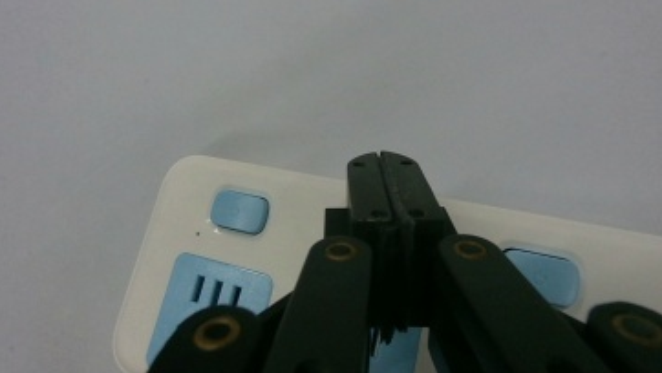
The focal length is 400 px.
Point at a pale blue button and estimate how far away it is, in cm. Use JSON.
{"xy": [240, 209], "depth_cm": 12.2}
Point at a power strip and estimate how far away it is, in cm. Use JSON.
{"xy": [205, 264], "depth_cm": 12.1}
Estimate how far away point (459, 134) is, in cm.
14.5
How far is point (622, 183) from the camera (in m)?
0.13
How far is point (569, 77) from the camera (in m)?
0.14
